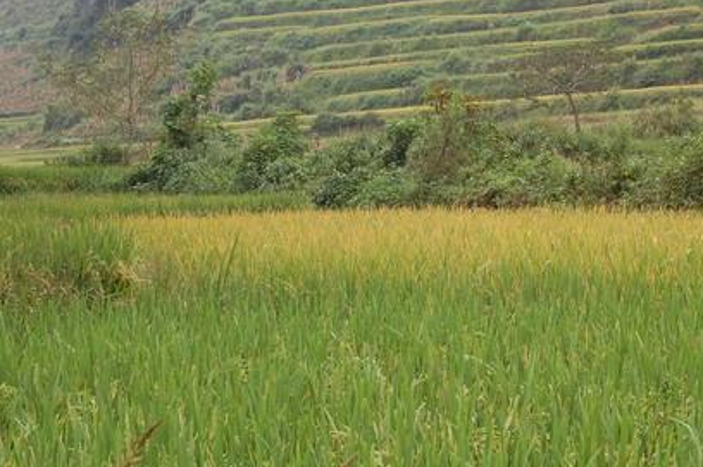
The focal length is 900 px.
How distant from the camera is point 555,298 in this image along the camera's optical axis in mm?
3712

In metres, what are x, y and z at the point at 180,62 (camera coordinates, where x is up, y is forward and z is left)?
(8.28, 42.97, 8.33)

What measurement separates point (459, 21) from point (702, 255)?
3577cm

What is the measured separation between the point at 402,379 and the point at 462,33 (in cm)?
3705

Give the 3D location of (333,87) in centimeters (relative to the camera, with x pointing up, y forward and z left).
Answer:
(586, 3576, 74)

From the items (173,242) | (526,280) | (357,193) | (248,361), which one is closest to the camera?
(248,361)

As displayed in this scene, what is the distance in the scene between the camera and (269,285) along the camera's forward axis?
444 centimetres

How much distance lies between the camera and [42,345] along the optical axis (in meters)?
2.83

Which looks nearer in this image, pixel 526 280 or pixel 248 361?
pixel 248 361

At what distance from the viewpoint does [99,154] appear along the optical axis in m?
27.4

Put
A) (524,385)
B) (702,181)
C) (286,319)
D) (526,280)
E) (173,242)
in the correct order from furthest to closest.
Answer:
1. (702,181)
2. (173,242)
3. (526,280)
4. (286,319)
5. (524,385)

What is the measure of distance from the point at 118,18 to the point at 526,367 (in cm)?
3124

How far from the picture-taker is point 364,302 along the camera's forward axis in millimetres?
3747

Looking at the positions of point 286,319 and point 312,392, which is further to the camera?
point 286,319

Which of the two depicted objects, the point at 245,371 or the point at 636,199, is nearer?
the point at 245,371

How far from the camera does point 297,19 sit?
146 feet

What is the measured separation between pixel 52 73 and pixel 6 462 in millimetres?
30762

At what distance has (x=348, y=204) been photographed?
13.9 metres

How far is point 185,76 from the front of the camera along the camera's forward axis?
41.9 meters

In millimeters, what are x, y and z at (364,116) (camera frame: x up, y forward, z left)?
(3945, 30140, -416)

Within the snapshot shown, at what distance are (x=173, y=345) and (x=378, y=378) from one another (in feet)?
2.67

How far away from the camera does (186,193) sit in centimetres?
1783

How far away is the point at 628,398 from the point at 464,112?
11.6 meters
